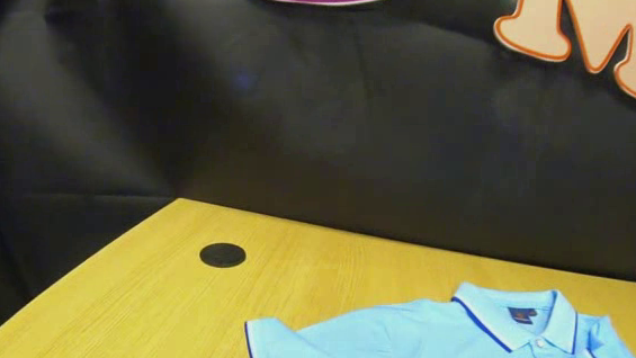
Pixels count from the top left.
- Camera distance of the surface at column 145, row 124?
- Somewhere near 18.5 in.
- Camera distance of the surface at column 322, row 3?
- Somewhere near 15.4 in.
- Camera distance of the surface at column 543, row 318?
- Somewhere near 12.6 in.
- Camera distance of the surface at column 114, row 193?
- Somewhere near 19.7 in.
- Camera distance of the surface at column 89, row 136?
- Somewhere near 18.3 in.
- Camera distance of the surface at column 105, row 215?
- Somewhere near 20.1 in.
